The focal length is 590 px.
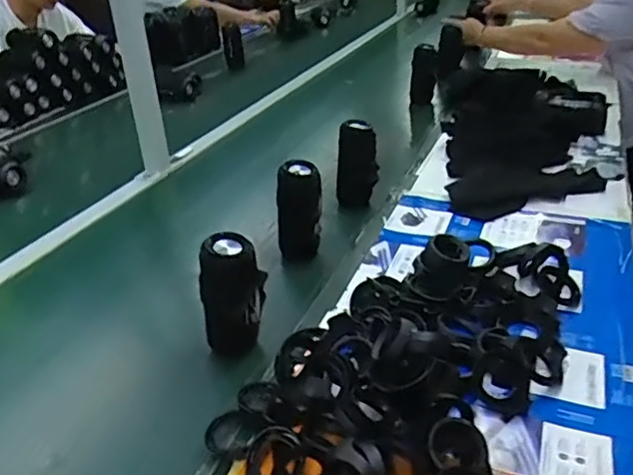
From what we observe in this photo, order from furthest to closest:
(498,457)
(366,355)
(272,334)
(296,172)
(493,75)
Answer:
(493,75)
(272,334)
(296,172)
(366,355)
(498,457)

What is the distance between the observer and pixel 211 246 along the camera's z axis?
702 millimetres

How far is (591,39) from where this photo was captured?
1.743m

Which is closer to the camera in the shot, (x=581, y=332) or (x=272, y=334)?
(x=581, y=332)

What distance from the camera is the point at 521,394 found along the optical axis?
2.079ft

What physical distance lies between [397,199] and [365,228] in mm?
137

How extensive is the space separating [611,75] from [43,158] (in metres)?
1.555

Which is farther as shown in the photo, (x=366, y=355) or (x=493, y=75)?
(x=493, y=75)

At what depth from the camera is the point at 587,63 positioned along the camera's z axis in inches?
68.00

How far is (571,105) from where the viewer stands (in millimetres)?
1300

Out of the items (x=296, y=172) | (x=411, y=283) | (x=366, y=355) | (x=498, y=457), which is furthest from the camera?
(x=296, y=172)

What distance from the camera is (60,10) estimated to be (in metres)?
2.295

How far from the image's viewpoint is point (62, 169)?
151.0 cm

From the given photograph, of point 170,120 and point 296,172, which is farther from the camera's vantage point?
point 170,120

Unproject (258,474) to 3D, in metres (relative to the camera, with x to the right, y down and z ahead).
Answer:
(-0.055, 0.224, 0.558)

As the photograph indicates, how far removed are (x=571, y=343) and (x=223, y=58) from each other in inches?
73.57

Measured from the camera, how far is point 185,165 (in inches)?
52.89

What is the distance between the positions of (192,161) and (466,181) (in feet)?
2.046

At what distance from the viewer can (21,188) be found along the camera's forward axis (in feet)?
4.165

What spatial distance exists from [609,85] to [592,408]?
4.315 ft

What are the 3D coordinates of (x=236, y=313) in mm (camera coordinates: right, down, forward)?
(-97, 92, 714)

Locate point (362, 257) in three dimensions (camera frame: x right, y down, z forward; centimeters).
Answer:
(7.1, 3.1, 90.6)

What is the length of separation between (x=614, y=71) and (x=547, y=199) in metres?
0.856
